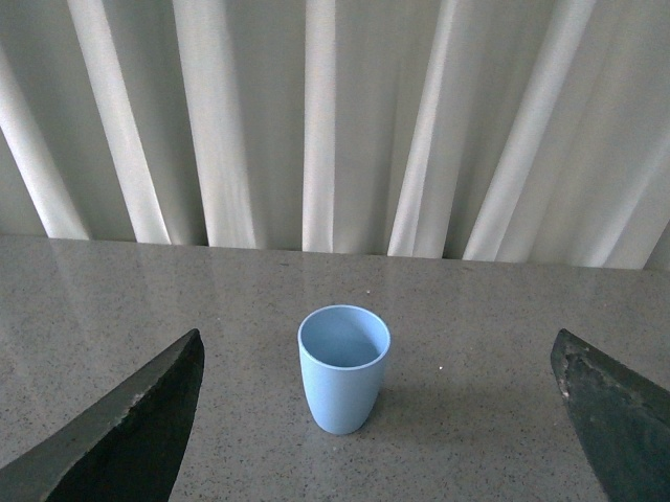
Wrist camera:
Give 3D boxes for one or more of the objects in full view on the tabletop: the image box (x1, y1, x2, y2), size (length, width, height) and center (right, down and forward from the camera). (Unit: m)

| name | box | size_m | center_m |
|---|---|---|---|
| light blue cup | [297, 305, 390, 435] | [0.078, 0.077, 0.106] | [0.006, 0.116, 0.382] |

